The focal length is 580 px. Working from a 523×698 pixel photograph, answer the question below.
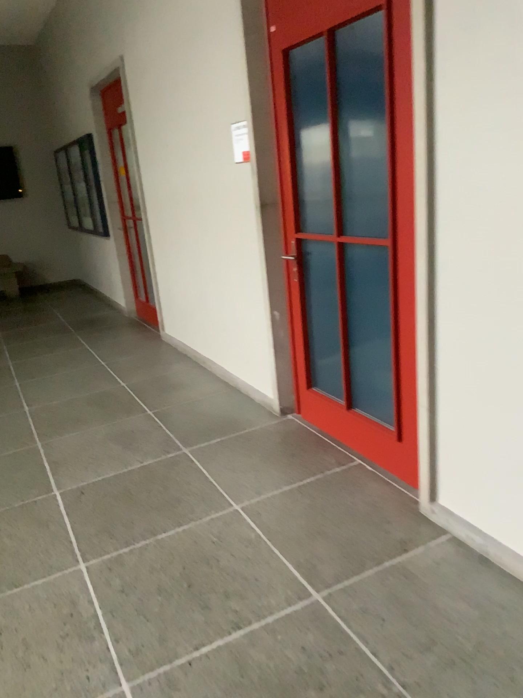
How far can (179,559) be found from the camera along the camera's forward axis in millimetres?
2293

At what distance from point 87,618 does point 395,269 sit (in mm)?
1760

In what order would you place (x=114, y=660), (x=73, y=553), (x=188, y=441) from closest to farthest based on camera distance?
(x=114, y=660)
(x=73, y=553)
(x=188, y=441)

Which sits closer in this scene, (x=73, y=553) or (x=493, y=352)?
(x=493, y=352)

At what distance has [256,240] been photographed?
3.37 metres

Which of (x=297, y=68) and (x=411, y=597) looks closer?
(x=411, y=597)

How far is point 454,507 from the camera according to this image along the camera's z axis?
7.49ft

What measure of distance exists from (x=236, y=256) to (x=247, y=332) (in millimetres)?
493

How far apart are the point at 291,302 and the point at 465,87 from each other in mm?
1638

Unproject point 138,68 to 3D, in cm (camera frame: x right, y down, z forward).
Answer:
(-97, -218, 460)

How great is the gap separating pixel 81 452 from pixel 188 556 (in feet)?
4.08

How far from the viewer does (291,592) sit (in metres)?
2.06

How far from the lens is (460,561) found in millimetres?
2129

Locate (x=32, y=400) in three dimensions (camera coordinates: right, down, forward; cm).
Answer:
(-164, 43, 417)

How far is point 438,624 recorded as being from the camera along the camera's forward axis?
72.8 inches

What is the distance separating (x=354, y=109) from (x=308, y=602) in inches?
127

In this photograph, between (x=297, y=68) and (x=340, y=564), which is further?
(x=297, y=68)

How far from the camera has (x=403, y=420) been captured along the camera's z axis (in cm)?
255

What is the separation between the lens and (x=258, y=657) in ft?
5.90

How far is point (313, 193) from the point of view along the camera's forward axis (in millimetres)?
3838

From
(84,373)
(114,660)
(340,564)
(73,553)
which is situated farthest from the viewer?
(84,373)

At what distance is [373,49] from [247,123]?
1.36 m

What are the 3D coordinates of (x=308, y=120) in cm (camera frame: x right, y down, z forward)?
(33, -152, 395)
